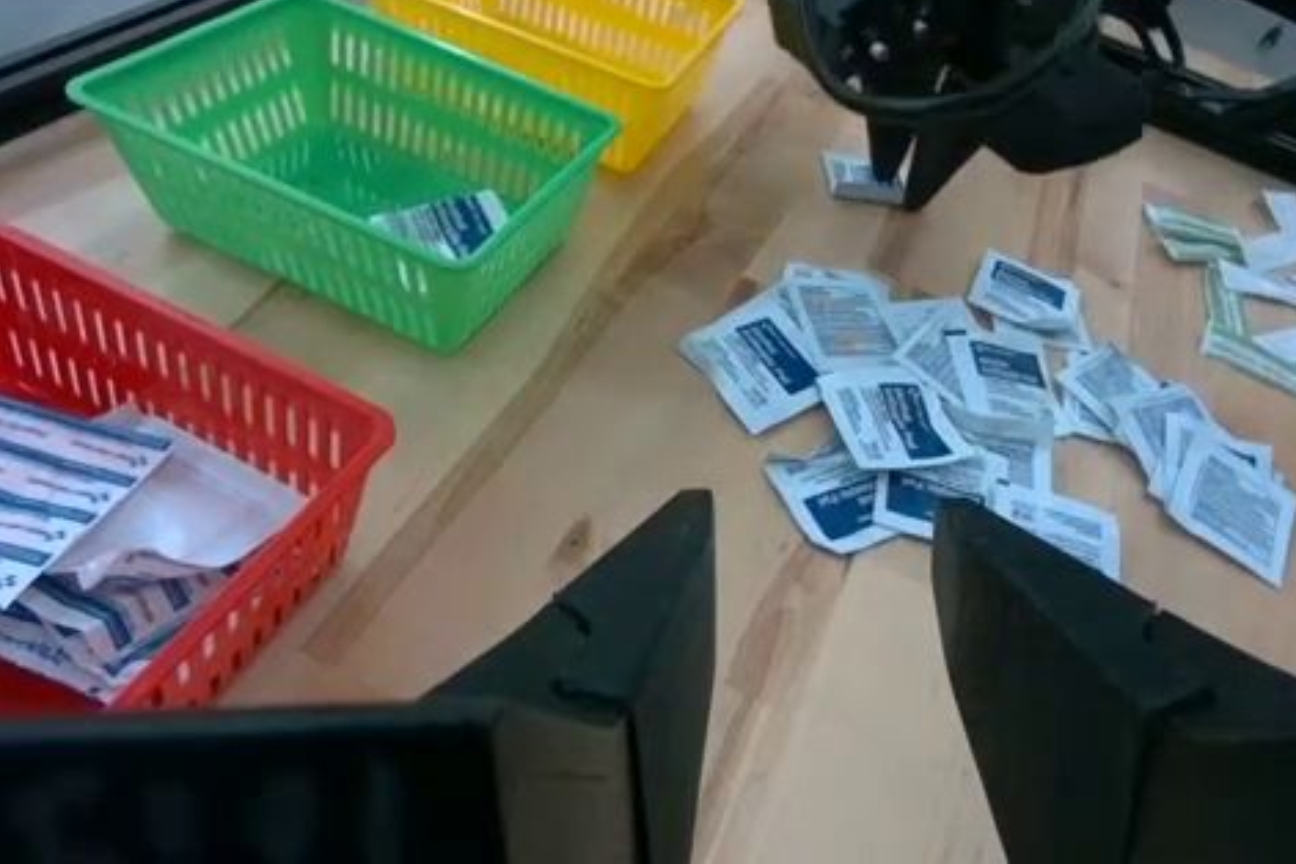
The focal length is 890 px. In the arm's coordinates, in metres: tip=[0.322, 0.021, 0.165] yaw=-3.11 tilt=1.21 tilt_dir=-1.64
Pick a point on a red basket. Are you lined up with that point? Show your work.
Red basket: at (114, 370)
Going straight down, the gripper lands: below the picture
Error right in the picture ~ -0.165 m
Error up in the picture ~ 0.120 m
Picture right, in the arm's axes = (cos(yaw), sin(yaw)) = (cos(-3.11), sin(-3.11)) = (-1.000, -0.032)
Picture up, in the arm's axes = (-sin(yaw), cos(yaw)) = (0.032, -1.000)
Move = error right * picture right + error up * picture up = -0.165 * (-1.000, -0.032) + 0.120 * (0.032, -1.000) = (0.169, -0.115) m
Goal = tip + move = (0.322, 0.021) + (0.169, -0.115) = (0.491, -0.094) m
Length of the move = sqrt(0.169**2 + (-0.115)**2) = 0.204 m
Lined up (within 0.02 m)? 0.204 >= 0.02, so no
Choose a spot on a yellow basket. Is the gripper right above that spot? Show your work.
Yellow basket: at (554, 12)
Going straight down, the gripper lands: below the picture
Error right in the picture ~ -0.094 m
Error up in the picture ~ 0.419 m
Picture right, in the arm's axes = (cos(yaw), sin(yaw)) = (cos(-3.11), sin(-3.11)) = (-1.000, -0.032)
Picture up, in the arm's axes = (-sin(yaw), cos(yaw)) = (0.032, -1.000)
Move = error right * picture right + error up * picture up = -0.094 * (-1.000, -0.032) + 0.419 * (0.032, -1.000) = (0.107, -0.416) m
Goal = tip + move = (0.322, 0.021) + (0.107, -0.416) = (0.429, -0.395) m
Length of the move = sqrt(0.107**2 + (-0.416)**2) = 0.430 m
Lined up (within 0.02 m)? 0.430 >= 0.02, so no
